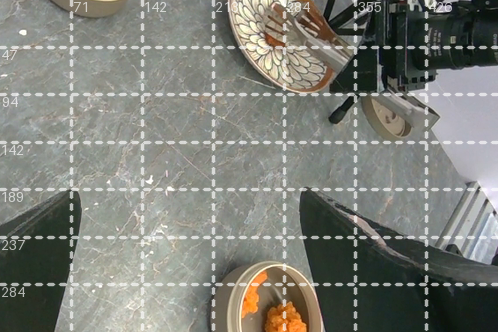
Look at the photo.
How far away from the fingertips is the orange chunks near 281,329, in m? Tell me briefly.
0.32 m from the fingertips.

